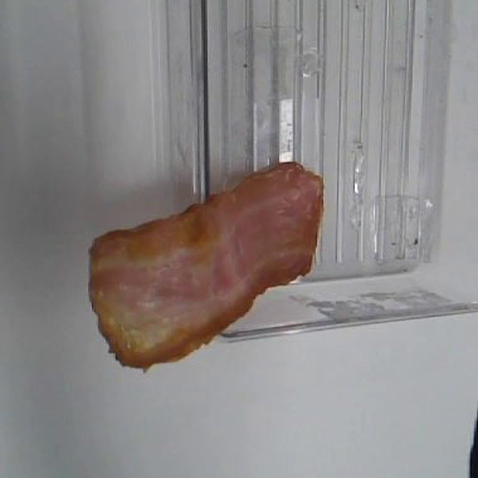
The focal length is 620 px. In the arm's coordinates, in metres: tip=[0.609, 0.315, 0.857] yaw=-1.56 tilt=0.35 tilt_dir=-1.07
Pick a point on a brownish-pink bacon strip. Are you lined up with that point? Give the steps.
Brownish-pink bacon strip: at (205, 263)
Spot straight below the gripper: (151, 340)
Error right in the image ≈ 0.020 m
Error up in the image ≈ 0.020 m
Image right, in the arm's axes = (cos(yaw), sin(yaw)) = (cos(-1.56), sin(-1.56)) = (0.011, -1.000)
Image up, in the arm's axes = (-sin(yaw), cos(yaw)) = (1.000, 0.011)
Move = error right · image right + error up · image up = 0.020 · (0.011, -1.000) + 0.020 · (1.000, 0.011) = (0.020, -0.020) m
Target = tip + move = (0.609, 0.315) + (0.020, -0.020) = (0.629, 0.295) m
Length of the move = √(0.020² + (-0.020)²) = 0.028 m
Lined up (within 0.02 m)? 0.028 ≥ 0.02, so no
